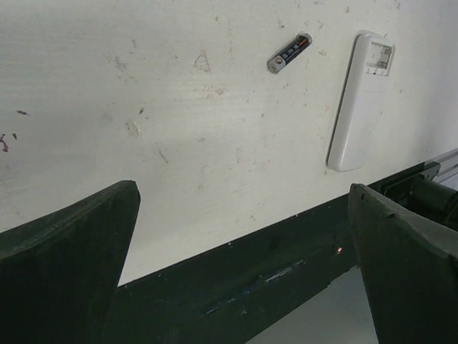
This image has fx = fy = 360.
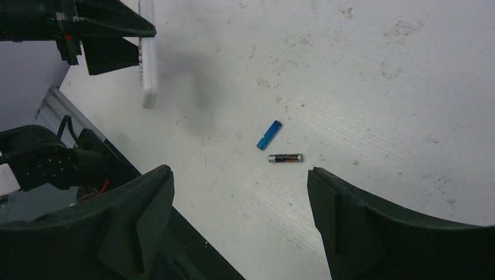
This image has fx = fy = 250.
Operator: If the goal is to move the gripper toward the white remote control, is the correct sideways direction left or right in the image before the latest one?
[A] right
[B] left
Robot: [A]
